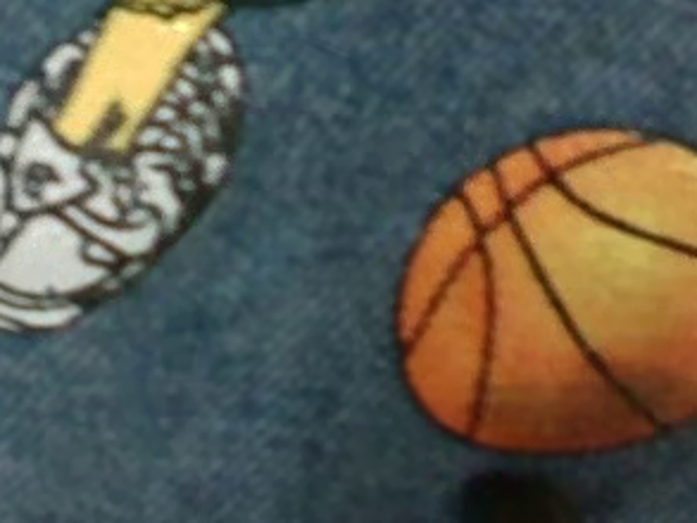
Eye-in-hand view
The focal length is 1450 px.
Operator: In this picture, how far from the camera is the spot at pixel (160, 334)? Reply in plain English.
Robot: The camera sees the spot at pixel (160, 334) at a depth of 12.0 cm.
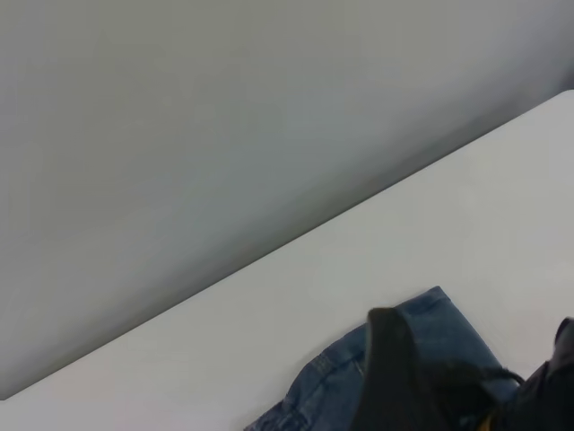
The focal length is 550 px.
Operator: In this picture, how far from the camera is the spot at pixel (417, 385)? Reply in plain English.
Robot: The camera sees the spot at pixel (417, 385) at a depth of 9.4 cm.
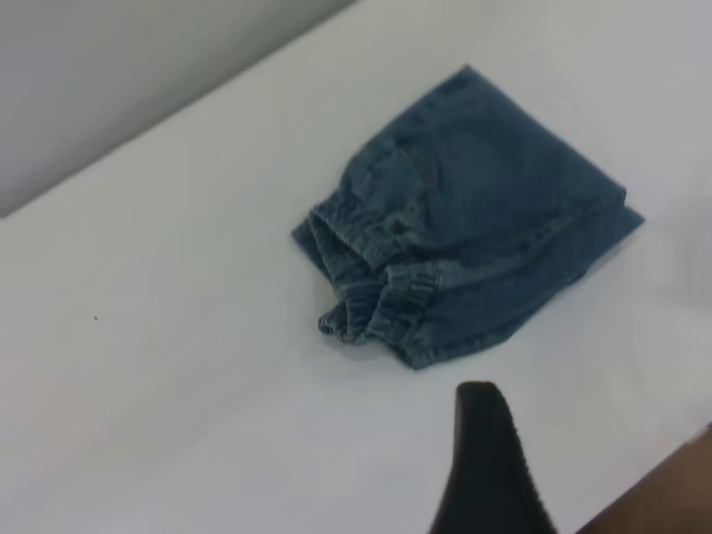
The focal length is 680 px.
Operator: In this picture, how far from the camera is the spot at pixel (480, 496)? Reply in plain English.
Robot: The camera sees the spot at pixel (480, 496) at a depth of 8.9 cm.
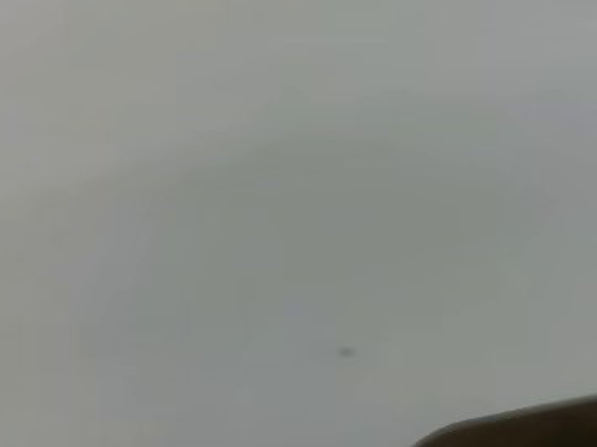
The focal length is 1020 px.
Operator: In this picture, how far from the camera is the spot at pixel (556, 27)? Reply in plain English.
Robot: The camera sees the spot at pixel (556, 27) at a depth of 41.0 cm.
